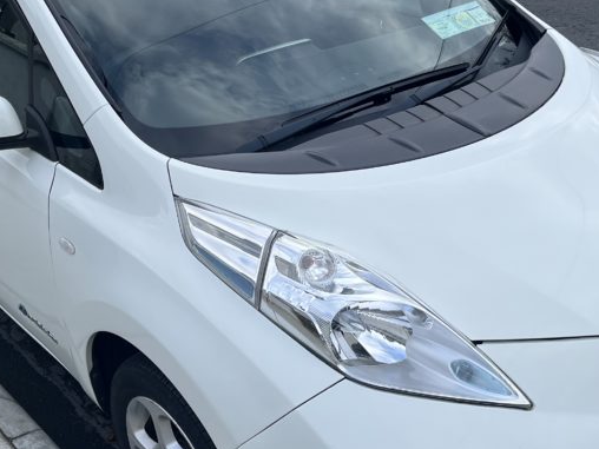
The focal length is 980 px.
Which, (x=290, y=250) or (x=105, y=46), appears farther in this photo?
(x=105, y=46)

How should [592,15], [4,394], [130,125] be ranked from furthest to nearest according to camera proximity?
[592,15] → [4,394] → [130,125]

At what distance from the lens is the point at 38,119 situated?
280 cm

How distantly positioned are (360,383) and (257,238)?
0.44 m

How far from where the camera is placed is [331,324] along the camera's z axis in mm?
2109

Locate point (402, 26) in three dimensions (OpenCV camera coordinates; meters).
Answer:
(0.33, -0.62, 3.09)

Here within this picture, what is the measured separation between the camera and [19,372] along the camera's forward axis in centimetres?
376

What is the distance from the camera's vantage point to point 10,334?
404 centimetres

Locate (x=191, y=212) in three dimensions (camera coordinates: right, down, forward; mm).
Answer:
(-257, -28, 2360)

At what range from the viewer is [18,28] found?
115 inches

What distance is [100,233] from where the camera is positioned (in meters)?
2.54

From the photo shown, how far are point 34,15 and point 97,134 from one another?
0.47 m

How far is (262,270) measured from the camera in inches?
87.5

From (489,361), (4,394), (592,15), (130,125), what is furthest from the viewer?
(592,15)

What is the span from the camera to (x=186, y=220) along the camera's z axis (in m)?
2.36

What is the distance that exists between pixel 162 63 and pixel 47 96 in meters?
0.34

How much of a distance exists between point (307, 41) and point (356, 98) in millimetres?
292

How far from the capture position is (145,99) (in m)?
2.65

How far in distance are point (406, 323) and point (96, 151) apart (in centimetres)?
100

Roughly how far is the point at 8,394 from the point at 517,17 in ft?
7.34

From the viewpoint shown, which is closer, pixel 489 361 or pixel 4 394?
pixel 489 361

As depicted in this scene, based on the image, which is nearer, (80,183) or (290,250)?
(290,250)

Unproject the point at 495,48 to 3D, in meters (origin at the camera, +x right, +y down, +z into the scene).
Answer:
(0.63, -0.56, 3.13)
